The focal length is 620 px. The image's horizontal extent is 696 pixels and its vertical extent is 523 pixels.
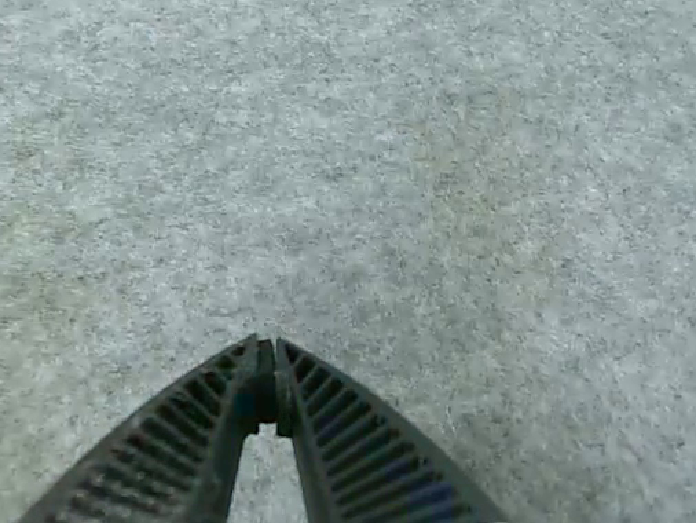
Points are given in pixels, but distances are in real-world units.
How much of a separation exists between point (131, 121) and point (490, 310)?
0.141m

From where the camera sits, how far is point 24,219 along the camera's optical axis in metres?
0.201

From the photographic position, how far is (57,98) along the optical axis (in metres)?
0.223

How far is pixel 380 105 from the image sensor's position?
233 mm

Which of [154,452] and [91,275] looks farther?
[91,275]

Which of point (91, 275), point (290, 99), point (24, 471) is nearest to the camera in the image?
point (24, 471)

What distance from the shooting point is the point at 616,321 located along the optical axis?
20.1 cm

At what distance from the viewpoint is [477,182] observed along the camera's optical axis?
0.724 feet

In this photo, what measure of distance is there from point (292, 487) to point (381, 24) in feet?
0.582

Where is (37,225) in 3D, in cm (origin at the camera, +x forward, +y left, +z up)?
(20.1, 10.2, 1.2)

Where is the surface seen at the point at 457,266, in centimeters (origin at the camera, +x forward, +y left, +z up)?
(20.6, -3.6, -0.2)

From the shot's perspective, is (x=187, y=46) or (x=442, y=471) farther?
(x=187, y=46)

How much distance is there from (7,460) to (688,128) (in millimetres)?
250

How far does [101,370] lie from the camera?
0.181m

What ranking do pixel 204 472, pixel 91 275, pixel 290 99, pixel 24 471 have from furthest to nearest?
1. pixel 290 99
2. pixel 91 275
3. pixel 24 471
4. pixel 204 472

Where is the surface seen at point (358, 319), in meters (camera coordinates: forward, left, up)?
(0.196, -0.003, -0.018)

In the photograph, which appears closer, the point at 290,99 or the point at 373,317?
the point at 373,317

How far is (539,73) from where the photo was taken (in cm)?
24.4

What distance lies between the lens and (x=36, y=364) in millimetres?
181

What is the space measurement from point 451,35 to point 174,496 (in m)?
0.213

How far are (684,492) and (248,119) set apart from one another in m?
0.181

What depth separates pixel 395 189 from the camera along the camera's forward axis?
0.218 meters

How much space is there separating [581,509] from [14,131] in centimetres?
21.8
